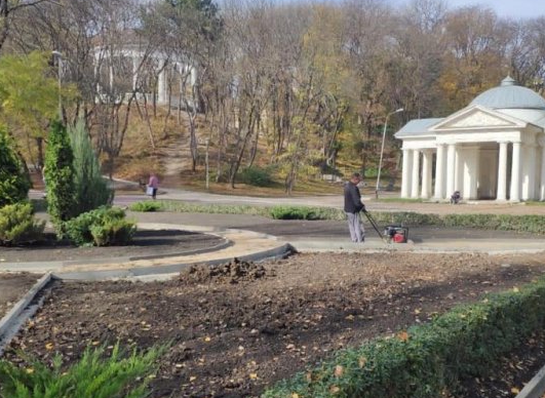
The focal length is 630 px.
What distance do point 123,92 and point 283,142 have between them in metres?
16.1

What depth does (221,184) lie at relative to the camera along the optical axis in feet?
186

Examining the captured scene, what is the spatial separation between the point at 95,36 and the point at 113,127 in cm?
950

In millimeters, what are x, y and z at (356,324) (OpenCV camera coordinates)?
(898, 1341, 6625)

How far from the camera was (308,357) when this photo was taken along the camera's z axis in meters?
5.45

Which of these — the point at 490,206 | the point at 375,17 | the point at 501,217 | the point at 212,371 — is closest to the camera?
the point at 212,371

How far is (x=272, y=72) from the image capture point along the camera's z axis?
5435 centimetres

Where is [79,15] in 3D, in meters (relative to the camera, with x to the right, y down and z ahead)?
(-10.20, -9.68, 34.71)

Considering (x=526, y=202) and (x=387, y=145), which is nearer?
(x=526, y=202)

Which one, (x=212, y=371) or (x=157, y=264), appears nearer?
(x=212, y=371)

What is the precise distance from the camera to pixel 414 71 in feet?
216

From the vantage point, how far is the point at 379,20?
65.1m

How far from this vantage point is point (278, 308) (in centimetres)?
725

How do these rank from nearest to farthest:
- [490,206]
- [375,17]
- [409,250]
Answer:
[409,250] < [490,206] < [375,17]

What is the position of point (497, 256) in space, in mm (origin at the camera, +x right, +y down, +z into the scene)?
(4594, 1181, 12605)

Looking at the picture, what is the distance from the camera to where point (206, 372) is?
5.06m

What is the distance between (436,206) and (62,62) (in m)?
25.5

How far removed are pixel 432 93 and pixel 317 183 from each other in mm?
16598

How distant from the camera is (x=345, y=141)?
68.4 meters

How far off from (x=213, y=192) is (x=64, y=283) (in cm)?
4275

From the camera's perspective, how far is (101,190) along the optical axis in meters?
14.0

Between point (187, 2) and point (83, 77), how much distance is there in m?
21.4

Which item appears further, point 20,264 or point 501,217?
point 501,217
